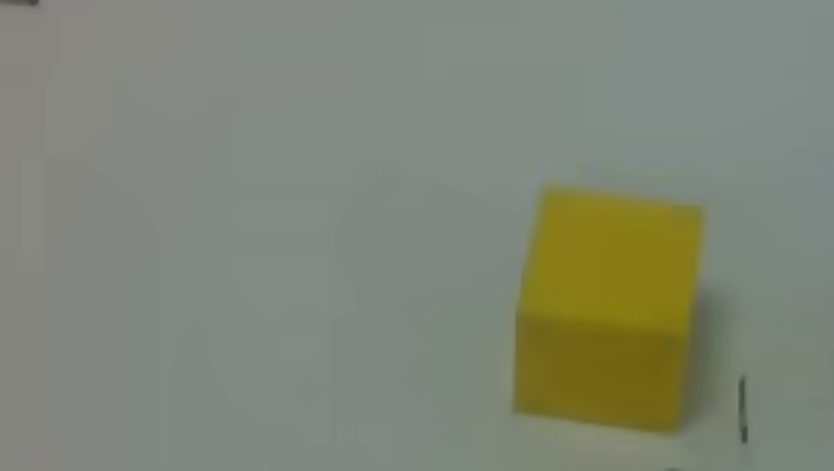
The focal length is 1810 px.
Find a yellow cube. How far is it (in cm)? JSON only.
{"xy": [606, 308], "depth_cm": 42.2}
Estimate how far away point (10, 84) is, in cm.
51.3
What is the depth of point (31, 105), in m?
0.51
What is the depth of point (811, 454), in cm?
45.4
